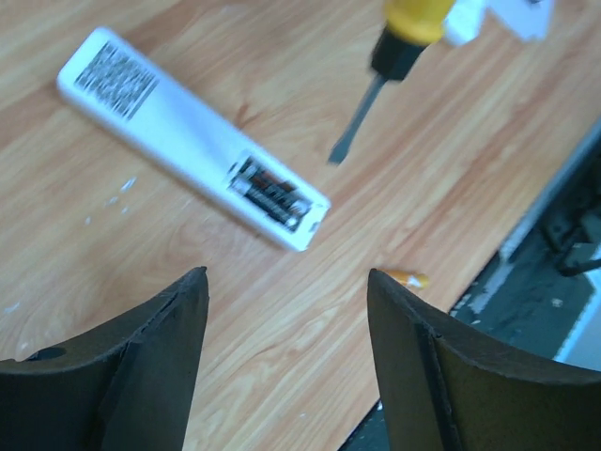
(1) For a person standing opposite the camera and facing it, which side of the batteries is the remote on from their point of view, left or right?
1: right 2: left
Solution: 1
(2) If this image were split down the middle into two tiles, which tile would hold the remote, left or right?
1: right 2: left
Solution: 2
